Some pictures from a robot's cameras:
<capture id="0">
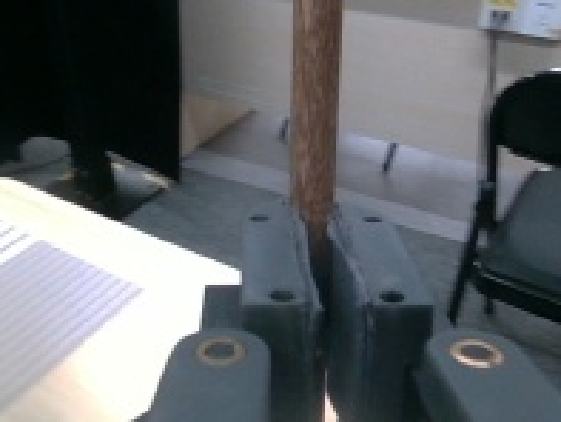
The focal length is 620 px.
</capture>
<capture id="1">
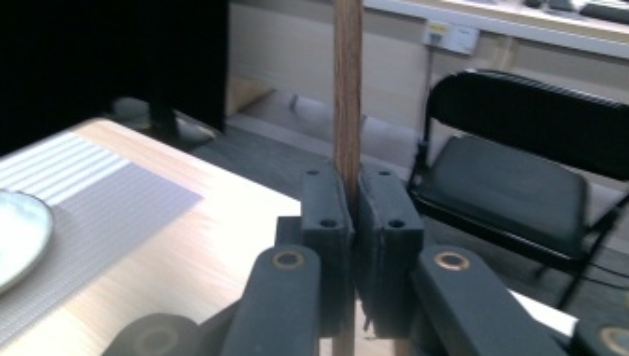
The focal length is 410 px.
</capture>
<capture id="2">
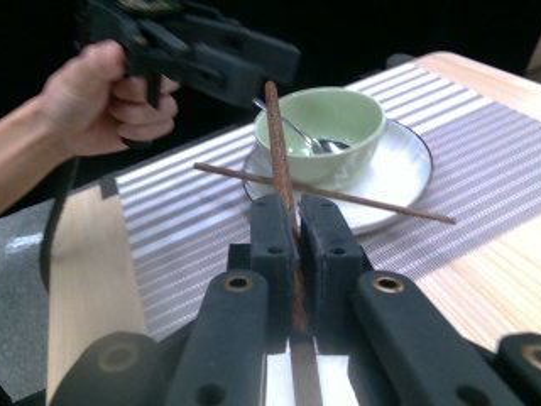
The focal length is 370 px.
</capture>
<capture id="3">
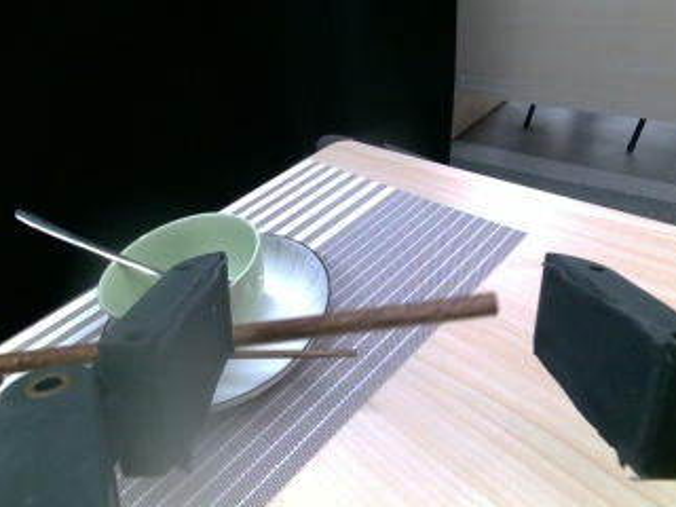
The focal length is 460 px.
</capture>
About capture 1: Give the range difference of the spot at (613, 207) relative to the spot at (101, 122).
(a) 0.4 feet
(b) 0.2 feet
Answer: a
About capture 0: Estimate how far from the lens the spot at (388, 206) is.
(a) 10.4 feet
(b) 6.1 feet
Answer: b
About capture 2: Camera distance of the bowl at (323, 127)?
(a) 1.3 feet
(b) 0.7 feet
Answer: a
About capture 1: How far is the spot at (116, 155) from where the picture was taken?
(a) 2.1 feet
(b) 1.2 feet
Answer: a
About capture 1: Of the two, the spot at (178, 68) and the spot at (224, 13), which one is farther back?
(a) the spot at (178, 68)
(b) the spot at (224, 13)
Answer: a
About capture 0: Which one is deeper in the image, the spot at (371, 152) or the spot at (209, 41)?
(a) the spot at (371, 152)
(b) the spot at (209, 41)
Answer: a
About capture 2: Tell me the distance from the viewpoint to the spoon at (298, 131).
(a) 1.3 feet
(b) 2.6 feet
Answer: a
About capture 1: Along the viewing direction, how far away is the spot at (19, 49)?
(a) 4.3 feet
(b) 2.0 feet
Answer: a
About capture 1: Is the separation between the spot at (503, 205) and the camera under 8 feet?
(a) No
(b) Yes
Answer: b
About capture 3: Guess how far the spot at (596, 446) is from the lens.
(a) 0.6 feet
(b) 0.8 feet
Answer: b
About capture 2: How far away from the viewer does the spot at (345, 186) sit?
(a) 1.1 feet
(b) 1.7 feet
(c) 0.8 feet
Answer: a
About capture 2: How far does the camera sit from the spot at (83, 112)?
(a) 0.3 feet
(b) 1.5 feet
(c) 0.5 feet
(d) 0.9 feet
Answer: d
